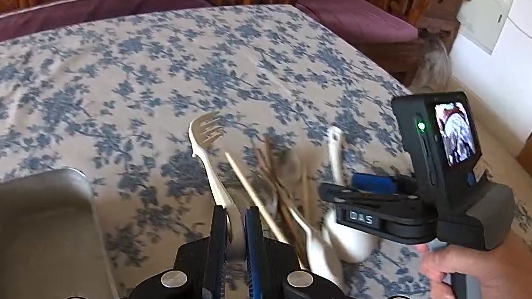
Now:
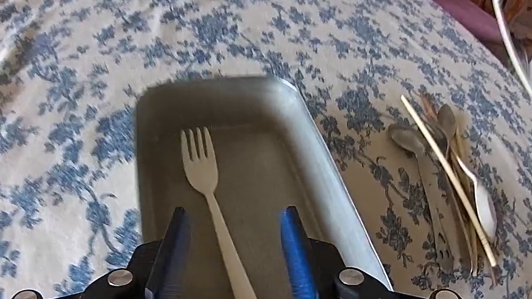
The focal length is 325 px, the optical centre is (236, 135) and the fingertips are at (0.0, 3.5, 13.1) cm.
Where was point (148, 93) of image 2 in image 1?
out of view
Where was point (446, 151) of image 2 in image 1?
[275, 204]
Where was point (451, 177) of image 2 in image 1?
[277, 233]
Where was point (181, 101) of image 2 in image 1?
[5, 197]
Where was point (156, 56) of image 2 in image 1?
[7, 146]
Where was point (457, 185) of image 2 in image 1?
[285, 240]
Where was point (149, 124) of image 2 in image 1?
out of view
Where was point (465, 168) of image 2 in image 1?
[301, 218]
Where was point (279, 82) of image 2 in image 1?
[78, 171]
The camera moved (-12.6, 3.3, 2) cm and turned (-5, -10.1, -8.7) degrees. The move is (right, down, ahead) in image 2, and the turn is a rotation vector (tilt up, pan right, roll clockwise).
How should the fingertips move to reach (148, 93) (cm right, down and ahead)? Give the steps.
Same point in image 1: out of view, so can't triangulate
Depth by eye ≈ 22.7 cm
Right of the camera ≈ -6.4 cm
Down from the camera ≈ -3.0 cm
From the fingertips = (right, down, depth) - fingertips = (-6.4, -3.0, 22.7) - (0.0, 3.5, 13.1) = (-6.4, -6.5, 9.6) cm
Is that point where the fingertips would close? no
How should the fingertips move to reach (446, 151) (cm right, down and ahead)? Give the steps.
Same point in image 1: (275, 204)
Lens distortion: too large to triangulate
Depth by eye ≈ 28.1 cm
Right of the camera ≈ 21.5 cm
Down from the camera ≈ 1.7 cm
From the fingertips = (right, down, depth) - fingertips = (21.5, 1.7, 28.1) - (0.0, 3.5, 13.1) = (21.5, -1.8, 15.0) cm
Is that point where the fingertips would close? no
